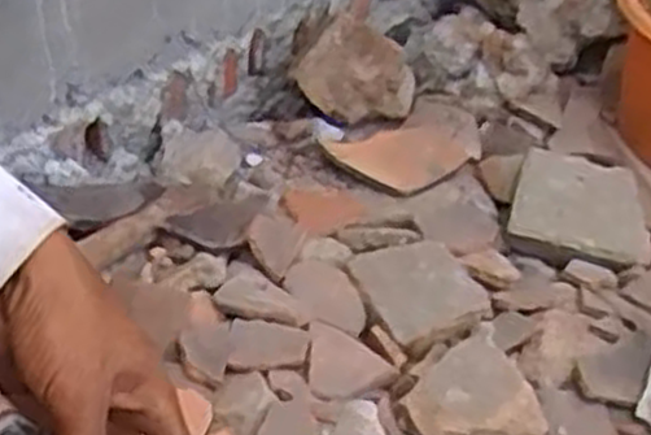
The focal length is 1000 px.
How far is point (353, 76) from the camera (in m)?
1.114
